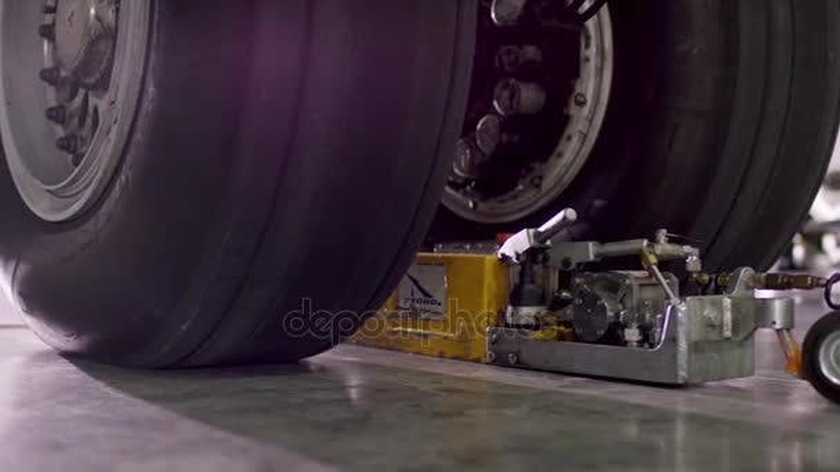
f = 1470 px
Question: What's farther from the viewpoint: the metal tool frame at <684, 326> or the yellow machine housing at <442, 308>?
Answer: yellow machine housing

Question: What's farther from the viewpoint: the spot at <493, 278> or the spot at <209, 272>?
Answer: spot at <493, 278>

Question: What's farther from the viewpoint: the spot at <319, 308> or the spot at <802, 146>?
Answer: spot at <802, 146>

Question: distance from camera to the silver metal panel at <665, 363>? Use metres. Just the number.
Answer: 1.89

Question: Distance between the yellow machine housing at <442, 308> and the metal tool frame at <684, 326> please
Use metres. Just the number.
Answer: 0.42

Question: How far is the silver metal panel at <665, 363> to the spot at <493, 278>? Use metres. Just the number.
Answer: 0.32

